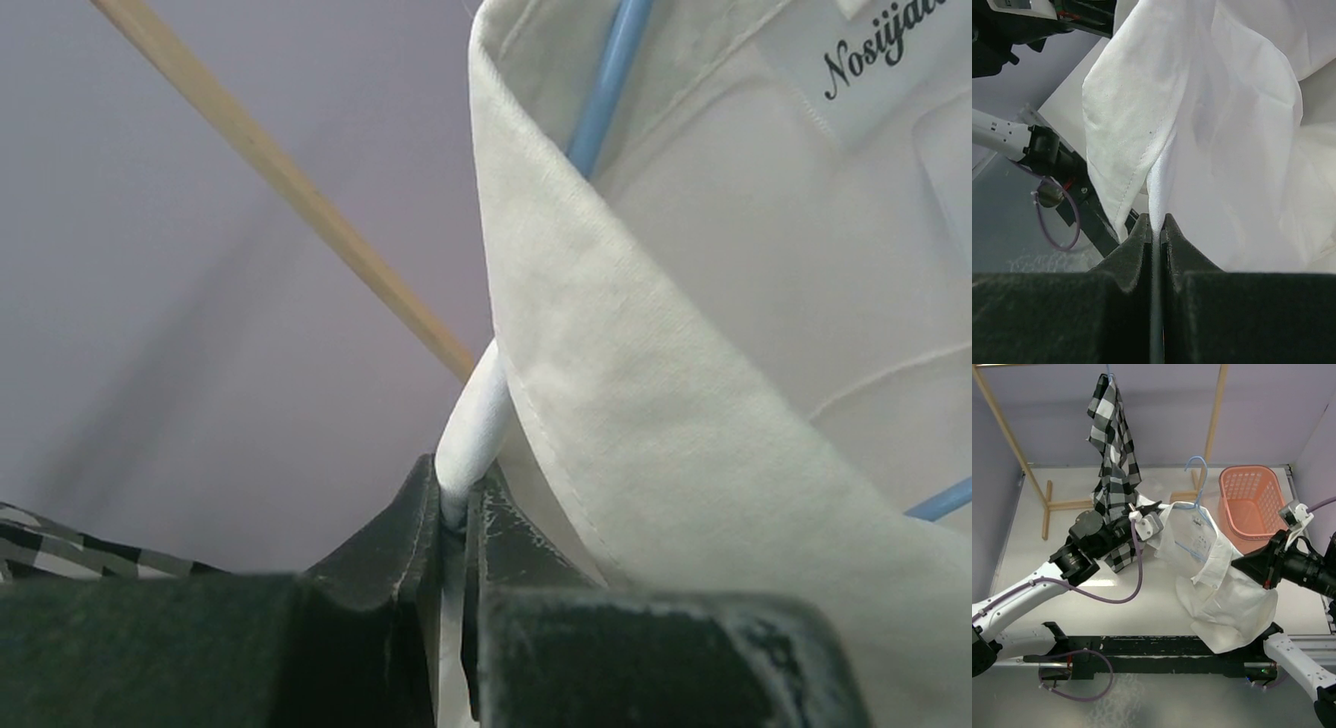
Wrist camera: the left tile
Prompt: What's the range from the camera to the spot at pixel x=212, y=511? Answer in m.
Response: approx. 0.597 m

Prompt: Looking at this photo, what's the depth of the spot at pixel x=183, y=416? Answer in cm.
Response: approx. 57.3 cm

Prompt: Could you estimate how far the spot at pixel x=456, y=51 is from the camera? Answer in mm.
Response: approx. 753 mm

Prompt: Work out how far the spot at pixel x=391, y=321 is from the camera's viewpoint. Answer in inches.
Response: approx. 28.5 in

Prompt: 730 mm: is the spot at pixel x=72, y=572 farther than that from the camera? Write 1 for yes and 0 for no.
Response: 0

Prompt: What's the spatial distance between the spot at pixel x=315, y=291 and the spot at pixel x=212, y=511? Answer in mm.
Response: approx. 254 mm

